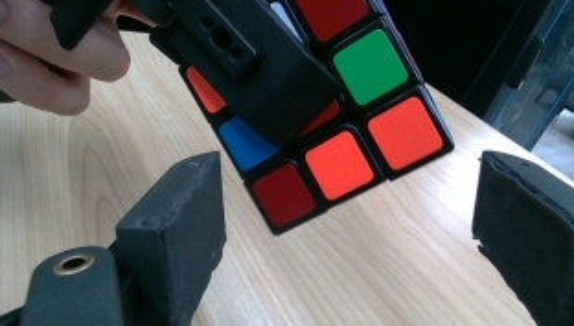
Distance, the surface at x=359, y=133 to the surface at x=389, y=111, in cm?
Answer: 0.9cm
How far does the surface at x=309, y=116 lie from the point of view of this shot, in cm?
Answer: 9.7cm
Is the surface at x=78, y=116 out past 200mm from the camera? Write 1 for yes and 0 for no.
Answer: 1
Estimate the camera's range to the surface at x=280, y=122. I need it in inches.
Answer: 3.8in
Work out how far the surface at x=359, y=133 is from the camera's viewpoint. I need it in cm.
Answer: 10.1cm
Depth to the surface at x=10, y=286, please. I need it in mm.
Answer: 174mm
